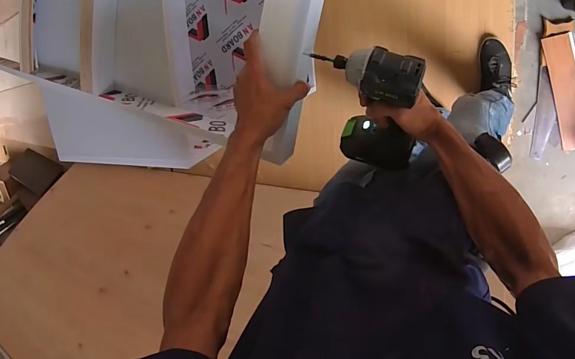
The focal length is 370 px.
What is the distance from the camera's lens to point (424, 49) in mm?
1063

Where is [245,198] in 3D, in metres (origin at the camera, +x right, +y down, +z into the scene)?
(-0.050, 0.022, 0.432)

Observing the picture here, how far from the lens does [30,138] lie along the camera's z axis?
1902 millimetres

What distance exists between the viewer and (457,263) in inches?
14.06

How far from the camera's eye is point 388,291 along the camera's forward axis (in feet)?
1.080

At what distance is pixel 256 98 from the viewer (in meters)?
0.465

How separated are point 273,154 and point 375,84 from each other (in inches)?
7.57

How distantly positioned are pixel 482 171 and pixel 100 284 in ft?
4.512

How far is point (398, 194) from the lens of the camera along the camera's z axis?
472 mm

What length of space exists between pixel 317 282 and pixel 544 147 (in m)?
1.108

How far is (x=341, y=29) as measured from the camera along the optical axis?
1165 mm

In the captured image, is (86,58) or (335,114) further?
(335,114)

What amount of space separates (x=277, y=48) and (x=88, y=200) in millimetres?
1599

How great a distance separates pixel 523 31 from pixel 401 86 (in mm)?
875

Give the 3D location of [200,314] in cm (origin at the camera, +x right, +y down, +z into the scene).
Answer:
(-9.1, 13.3, 34.2)

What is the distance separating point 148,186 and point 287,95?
1414 mm

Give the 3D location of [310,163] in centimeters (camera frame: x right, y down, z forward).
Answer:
(9.5, -6.5, 150.2)

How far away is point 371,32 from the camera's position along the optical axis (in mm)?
1123

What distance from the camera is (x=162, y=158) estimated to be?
733 mm
